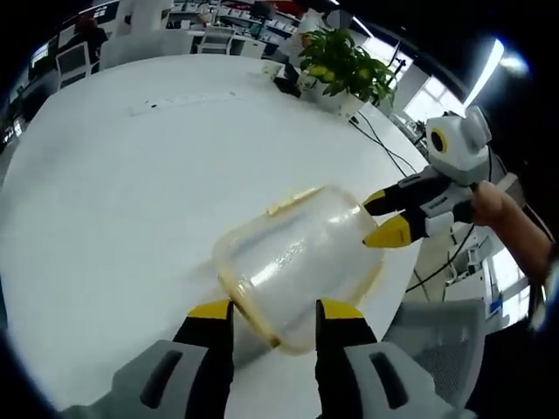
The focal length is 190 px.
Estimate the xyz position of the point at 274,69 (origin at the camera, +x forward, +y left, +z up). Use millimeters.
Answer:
(529, 8, 544)

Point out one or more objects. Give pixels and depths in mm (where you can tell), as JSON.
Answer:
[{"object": "potted green plant", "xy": [345, 70], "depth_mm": 436}, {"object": "round white table", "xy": [113, 193]}]

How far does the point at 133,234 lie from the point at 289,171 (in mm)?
252

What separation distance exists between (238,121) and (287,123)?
0.130m

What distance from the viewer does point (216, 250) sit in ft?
0.623

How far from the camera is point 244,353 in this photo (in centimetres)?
14.4

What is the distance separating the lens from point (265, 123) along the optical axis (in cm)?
36.6

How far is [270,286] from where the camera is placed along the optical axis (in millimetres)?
130

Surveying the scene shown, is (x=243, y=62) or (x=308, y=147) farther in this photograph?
(x=243, y=62)

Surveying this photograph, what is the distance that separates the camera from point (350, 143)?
0.496m

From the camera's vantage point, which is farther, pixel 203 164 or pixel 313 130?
pixel 313 130

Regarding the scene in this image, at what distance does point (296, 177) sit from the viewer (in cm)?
30.5

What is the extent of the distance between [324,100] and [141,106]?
583mm

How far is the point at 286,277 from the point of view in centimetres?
13.4

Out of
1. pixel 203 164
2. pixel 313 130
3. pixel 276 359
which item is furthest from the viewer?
pixel 313 130

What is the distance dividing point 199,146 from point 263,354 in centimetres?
29.6

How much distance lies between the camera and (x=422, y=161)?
102.6cm

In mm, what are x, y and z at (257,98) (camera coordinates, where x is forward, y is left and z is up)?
(433, 54, 323)
